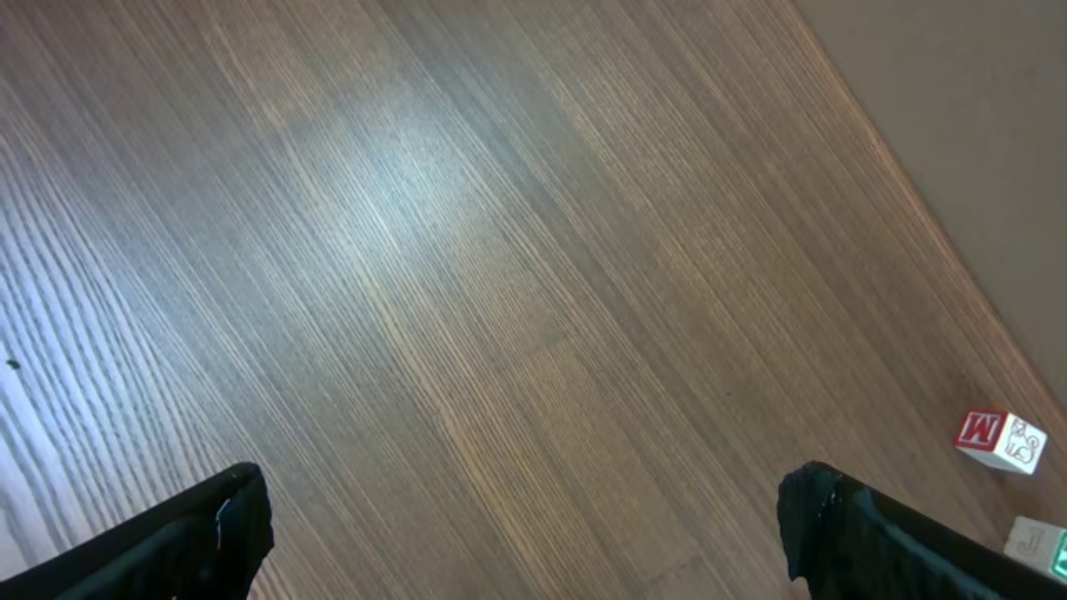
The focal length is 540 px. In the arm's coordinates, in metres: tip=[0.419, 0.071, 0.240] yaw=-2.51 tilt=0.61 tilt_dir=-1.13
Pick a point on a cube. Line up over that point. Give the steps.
Cube: at (997, 439)
Spot straight below the gripper: (482, 412)
Offset right in the image ≈ 0.333 m
Offset up in the image ≈ -0.017 m
Image right, in the arm's axes = (cos(yaw), sin(yaw)) = (cos(-2.51), sin(-2.51)) = (-0.807, -0.590)
Image up, in the arm's axes = (-sin(yaw), cos(yaw)) = (0.590, -0.807)
Move = offset right × image right + offset up × image up = 0.333 × (-0.807, -0.590) + (-0.017) × (0.590, -0.807) = (-0.279, -0.183) m
New position = tip + move = (0.419, 0.071) + (-0.279, -0.183) = (0.140, -0.112) m
Distance to move = √((-0.279)² + (-0.183)²) = 0.334 m
Lined up before moving (within 0.02 m)? 0.334 ≥ 0.02, so no
